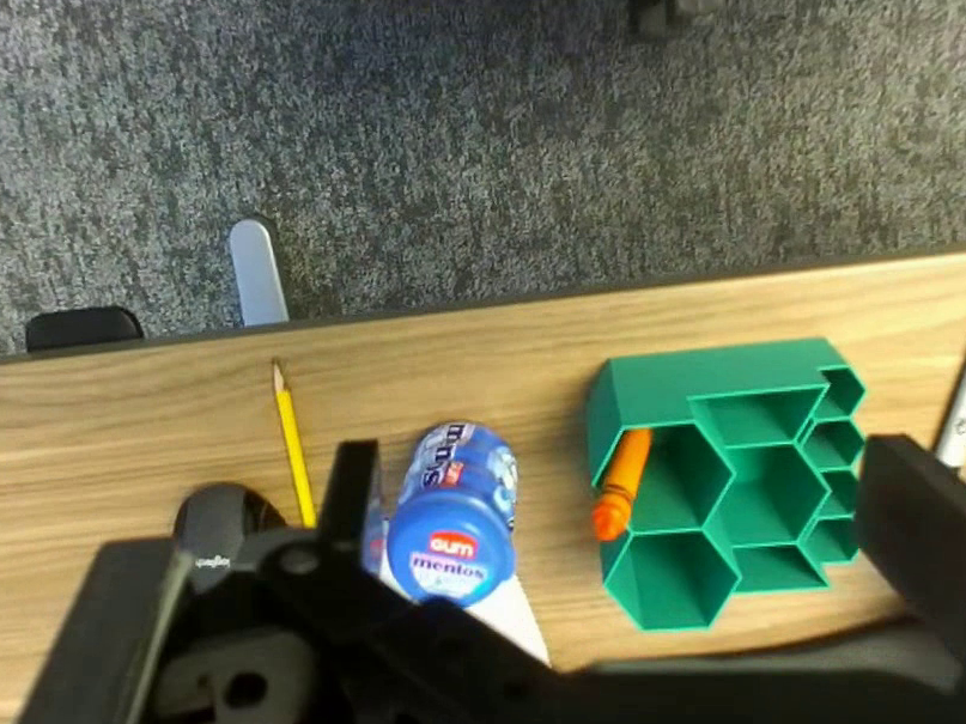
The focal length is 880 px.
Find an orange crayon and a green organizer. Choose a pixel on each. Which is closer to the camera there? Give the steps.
Orange crayon: pixel (621, 485), depth ≈ 37.5 cm
Green organizer: pixel (717, 375), depth ≈ 41.4 cm
Depths: 37.5 < 41.4
Closer: orange crayon
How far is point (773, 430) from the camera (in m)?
0.401
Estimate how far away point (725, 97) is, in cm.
110.5
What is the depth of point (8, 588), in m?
0.545
